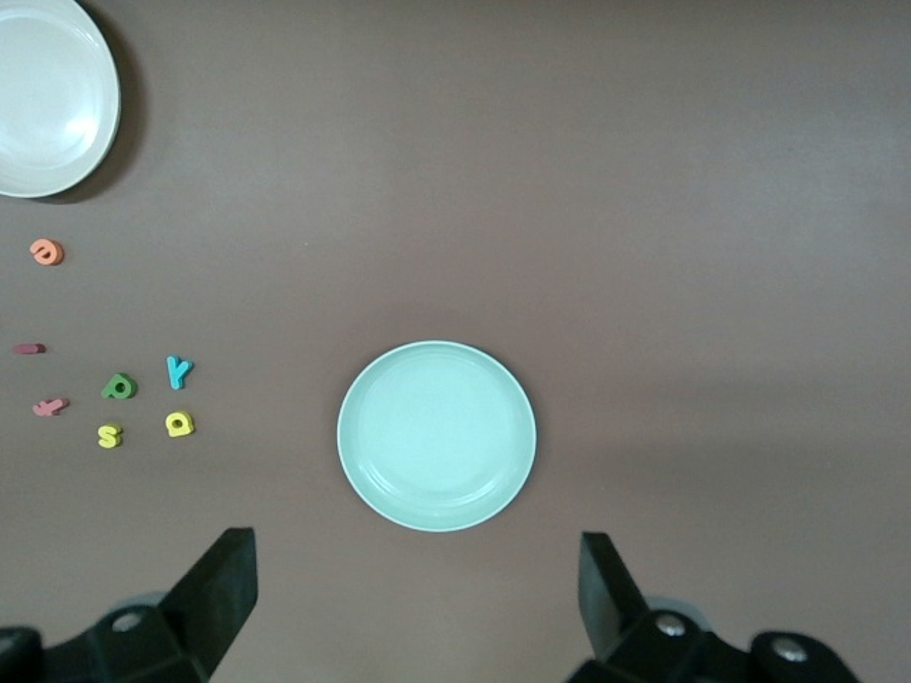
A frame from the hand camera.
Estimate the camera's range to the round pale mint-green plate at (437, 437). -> It's 57 centimeters away.
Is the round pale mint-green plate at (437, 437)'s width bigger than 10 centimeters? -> yes
